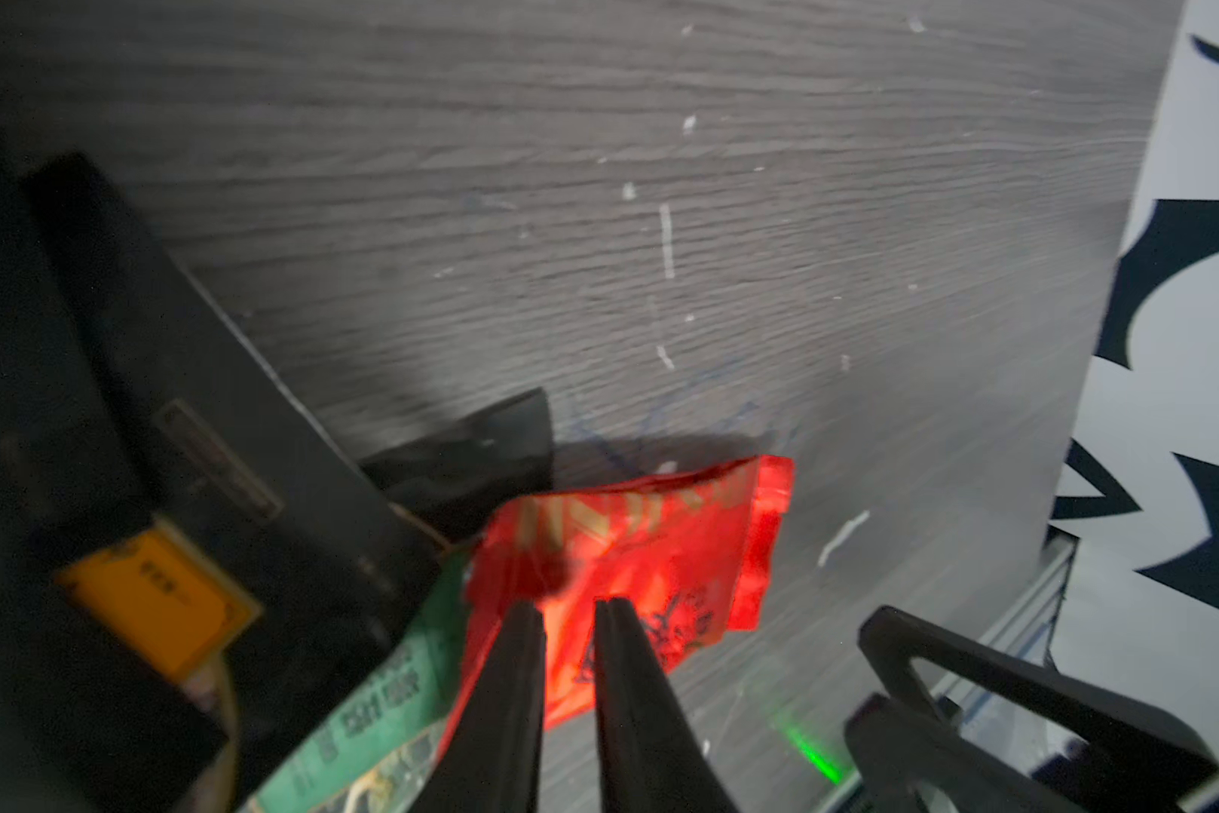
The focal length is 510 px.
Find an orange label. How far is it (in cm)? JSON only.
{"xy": [148, 584], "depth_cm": 6.3}
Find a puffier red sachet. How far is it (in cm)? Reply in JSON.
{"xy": [661, 541], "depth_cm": 11.5}
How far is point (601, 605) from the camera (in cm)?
9.1
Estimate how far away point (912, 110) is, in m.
0.157
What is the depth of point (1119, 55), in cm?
24.4
